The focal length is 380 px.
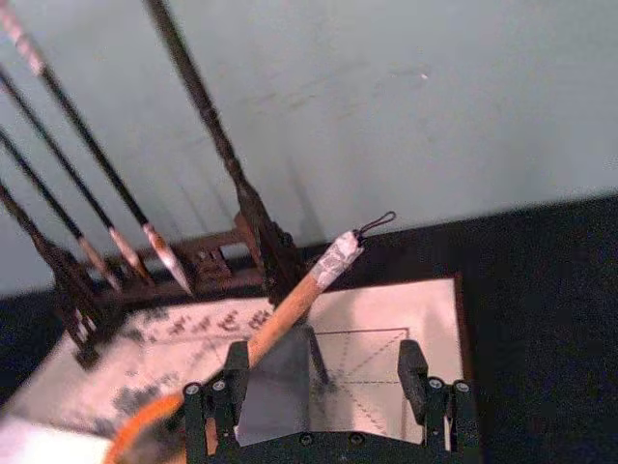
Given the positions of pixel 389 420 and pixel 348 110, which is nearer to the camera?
pixel 389 420

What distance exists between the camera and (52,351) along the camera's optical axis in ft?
1.614

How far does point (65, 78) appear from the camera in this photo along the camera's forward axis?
42.5 centimetres

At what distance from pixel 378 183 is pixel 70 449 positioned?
15.07 inches

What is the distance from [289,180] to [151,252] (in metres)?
0.167

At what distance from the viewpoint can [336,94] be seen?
14.35 inches

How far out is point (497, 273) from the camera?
32.7 cm

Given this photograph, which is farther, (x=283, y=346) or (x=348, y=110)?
(x=348, y=110)

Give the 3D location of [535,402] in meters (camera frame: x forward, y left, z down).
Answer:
(0.232, -0.141, 0.105)

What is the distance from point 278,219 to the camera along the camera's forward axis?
472mm

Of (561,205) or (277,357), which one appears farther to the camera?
(561,205)

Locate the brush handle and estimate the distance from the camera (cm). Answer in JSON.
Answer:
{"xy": [291, 304], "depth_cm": 21.6}

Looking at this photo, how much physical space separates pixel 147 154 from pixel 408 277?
33.7 cm

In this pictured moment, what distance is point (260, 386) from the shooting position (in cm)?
23.7

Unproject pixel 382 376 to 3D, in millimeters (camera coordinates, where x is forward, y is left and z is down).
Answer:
(281, -56, 107)

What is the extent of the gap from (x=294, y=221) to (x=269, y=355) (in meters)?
0.235

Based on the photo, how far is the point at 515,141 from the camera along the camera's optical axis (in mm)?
353

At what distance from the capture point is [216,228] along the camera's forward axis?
50.5 centimetres
